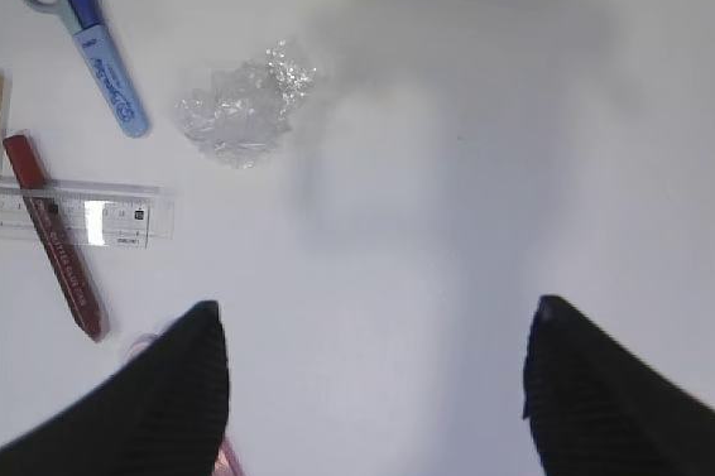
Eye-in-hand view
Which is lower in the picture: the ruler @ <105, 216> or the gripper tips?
In the picture, the gripper tips appear lower than the ruler @ <105, 216>.
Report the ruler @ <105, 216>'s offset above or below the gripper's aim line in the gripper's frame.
Shift 95 millimetres down.
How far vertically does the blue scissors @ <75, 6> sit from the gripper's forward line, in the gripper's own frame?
Offset is 17 millimetres up.
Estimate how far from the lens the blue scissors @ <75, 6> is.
Estimated at 366 millimetres.
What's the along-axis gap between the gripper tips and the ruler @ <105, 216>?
231 millimetres ahead.
